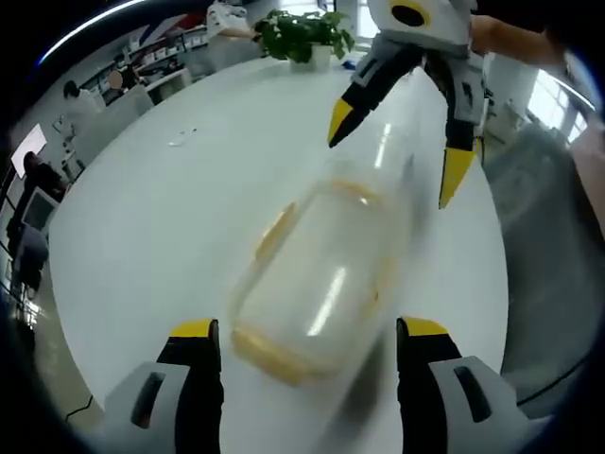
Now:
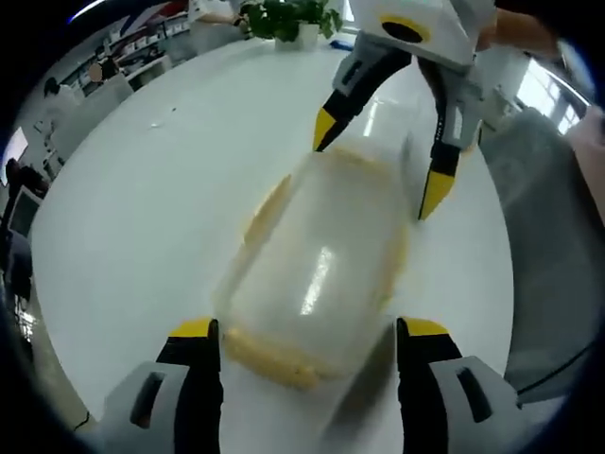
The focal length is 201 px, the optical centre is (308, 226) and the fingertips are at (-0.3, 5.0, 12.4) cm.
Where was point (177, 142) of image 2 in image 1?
[196, 159]
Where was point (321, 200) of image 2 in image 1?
[330, 221]
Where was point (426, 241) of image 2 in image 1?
[425, 251]
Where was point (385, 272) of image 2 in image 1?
[386, 276]
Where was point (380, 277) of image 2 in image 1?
[381, 281]
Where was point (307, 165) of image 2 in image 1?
[317, 189]
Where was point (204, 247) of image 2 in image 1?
[219, 260]
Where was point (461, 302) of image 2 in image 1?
[456, 309]
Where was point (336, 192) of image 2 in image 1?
[342, 213]
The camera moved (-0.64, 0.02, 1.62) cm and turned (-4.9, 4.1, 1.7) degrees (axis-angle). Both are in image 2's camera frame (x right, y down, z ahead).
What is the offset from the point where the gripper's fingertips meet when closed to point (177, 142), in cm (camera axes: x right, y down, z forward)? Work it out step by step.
Match in image 1: (196, 159)
Lens distortion: too large to triangulate
Depth ≈ 22.1 cm
Right of the camera ≈ -18.6 cm
Down from the camera ≈ -12.0 cm
Offset = (right, down, depth) - fingertips = (-18.6, -12.0, 22.1) - (-0.3, 5.0, 12.4) = (-18.3, -17.0, 9.7) cm
Between the fingers? no
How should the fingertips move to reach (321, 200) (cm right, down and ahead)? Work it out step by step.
Match in image 1: (330, 221)
Lens distortion: small
Without the rotation = (330, 221) rotated by (4.9, -4.1, -1.7) degrees = (315, 203)
Parallax in x = 315 - 321 = -6 px, too small to triangulate
Depth ≈ 17.4 cm
Right of the camera = (x - centre x) * depth / focal length = (321 - 308) * 17.4 / 201 = 1.1 cm
Down from the camera = (y - centre y) * depth / focal length = (200 - 226) * 17.4 / 201 = -2.3 cm
Offset = (right, down, depth) - fingertips = (1.1, -2.3, 17.4) - (-0.3, 5.0, 12.4) = (1.4, -7.3, 5.0) cm
Between the fingers? no
